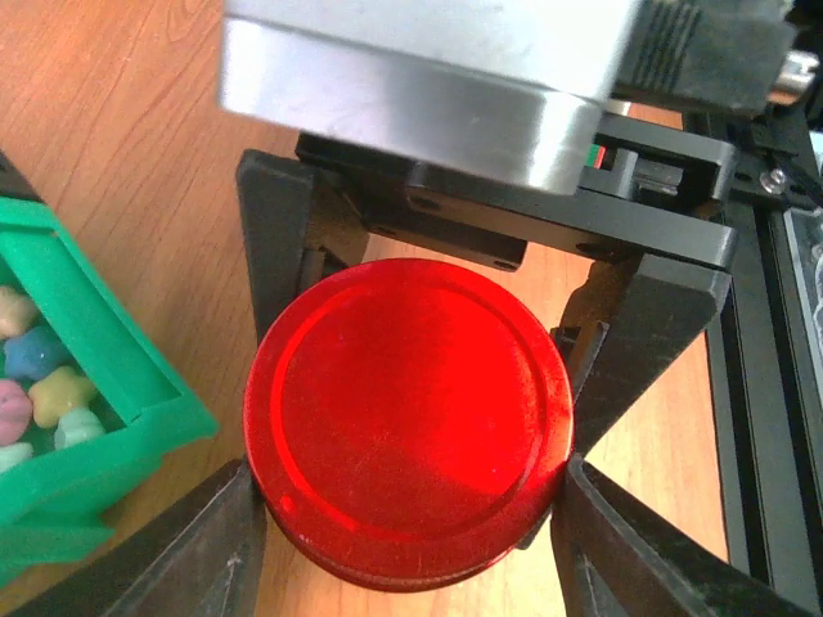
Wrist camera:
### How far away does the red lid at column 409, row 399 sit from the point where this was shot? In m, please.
0.091 meters.

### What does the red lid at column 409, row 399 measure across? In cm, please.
5.8 centimeters.

